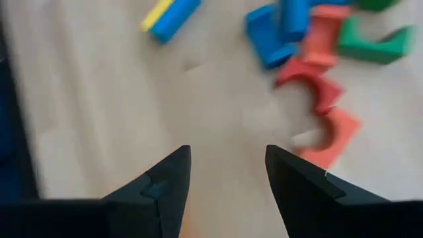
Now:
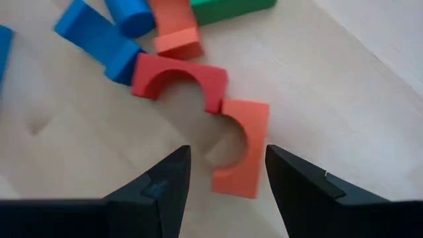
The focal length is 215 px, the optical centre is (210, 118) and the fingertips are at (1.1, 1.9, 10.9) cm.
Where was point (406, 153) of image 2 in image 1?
out of view
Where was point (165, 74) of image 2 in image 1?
[299, 75]
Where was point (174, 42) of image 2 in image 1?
[317, 59]
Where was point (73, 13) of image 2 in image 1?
[259, 13]
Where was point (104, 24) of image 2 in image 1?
[272, 26]
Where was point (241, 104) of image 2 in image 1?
[344, 115]
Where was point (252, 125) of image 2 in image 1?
[345, 130]
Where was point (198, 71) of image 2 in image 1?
[326, 84]
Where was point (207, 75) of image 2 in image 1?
[330, 89]
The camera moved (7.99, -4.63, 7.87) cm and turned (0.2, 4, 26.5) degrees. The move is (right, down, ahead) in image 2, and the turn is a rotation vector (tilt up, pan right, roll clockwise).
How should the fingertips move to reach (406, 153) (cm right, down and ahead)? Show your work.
Same point in image 1: out of view, so can't triangulate
Depth ≈ 15.0 cm
Right of the camera ≈ 13.9 cm
Down from the camera ≈ 2.4 cm
From the fingertips = (right, down, depth) - fingertips = (13.9, 2.4, 15.0) - (1.1, 1.9, 10.9) = (12.8, 0.5, 4.1) cm
Would the fingertips close on that exact spot? no
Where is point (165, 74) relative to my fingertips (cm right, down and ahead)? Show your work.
Same point in image 1: (299, 75)
Lens distortion: small
With the camera's turn undone = (299, 75) rotated by (-0.2, -4, -26.5) degrees = (255, 46)
Parallax in x = 255 - 165 = 90 px
Pixels from centre = 255 - 210 = 45 px
Depth = (focal length * move right - pixels from centre * move ahead) / parallax = (215 * 7.99 - 45 * 7.87) / 90 = (1717.85 - 354.15) / 90 = 1363.7 / 90 = 15.2 cm
Right of the camera = (x - centre x) * depth / focal length = (165 - 210) * 15.2 / 215 = -3.2 cm
Down from the camera = (y - centre y) * depth / focal length = (74 - 118) * 15.2 / 215 = -3.1 cm
From the fingertips = (right, down, depth) - fingertips = (-3.2, -3.1, 15.2) - (1.1, 1.9, 10.9) = (-4.3, -5.0, 4.3) cm
Would the fingertips close on that exact spot? no
